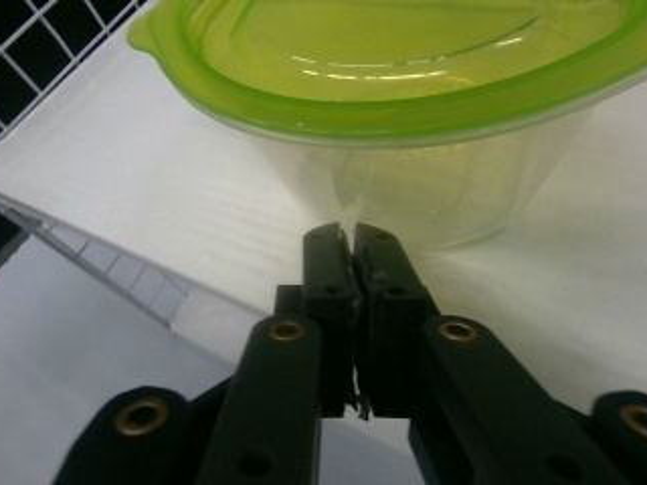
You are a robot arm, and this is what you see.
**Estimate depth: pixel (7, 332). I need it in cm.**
Around 39 cm.

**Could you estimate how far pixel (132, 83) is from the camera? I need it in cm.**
Around 20 cm.

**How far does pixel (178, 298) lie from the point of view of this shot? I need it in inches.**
Around 14 in.

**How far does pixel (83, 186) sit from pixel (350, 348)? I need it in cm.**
Around 13 cm.

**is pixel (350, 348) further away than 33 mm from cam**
Yes.

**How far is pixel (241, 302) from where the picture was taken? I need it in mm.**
Around 124 mm.

